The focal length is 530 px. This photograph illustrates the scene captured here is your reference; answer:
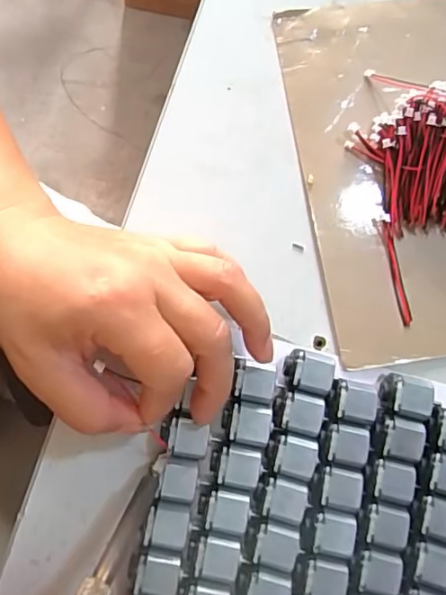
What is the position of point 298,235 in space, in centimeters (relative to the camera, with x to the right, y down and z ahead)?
(4.1, -3.5, 28.9)

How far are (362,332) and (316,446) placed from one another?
0.209 ft

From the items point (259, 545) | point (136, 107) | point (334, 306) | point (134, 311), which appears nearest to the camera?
point (134, 311)

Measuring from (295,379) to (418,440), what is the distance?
0.064 metres

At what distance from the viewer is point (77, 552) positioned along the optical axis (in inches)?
10.52

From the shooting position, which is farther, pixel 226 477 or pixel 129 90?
pixel 129 90

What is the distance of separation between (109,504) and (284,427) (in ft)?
0.308

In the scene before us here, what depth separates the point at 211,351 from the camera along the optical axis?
232 mm

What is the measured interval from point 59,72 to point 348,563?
109.8 centimetres

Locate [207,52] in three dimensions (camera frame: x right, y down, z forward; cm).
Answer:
(-0.9, -14.5, 29.5)

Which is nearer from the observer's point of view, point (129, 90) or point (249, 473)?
point (249, 473)

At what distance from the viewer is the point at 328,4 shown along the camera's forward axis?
30.2 centimetres

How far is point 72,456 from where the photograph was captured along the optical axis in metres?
0.272

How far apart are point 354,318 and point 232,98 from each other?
14.2 cm

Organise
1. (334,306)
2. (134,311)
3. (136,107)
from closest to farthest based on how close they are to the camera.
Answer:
(134,311) → (334,306) → (136,107)

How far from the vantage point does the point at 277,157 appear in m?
0.292

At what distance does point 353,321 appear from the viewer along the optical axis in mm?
286

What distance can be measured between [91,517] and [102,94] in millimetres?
996

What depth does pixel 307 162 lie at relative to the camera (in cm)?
29.1

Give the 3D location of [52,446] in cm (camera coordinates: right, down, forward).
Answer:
(-8.6, 7.2, 27.2)

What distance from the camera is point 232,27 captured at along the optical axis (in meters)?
0.298

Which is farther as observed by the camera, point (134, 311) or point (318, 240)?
point (318, 240)

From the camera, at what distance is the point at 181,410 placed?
26.3cm
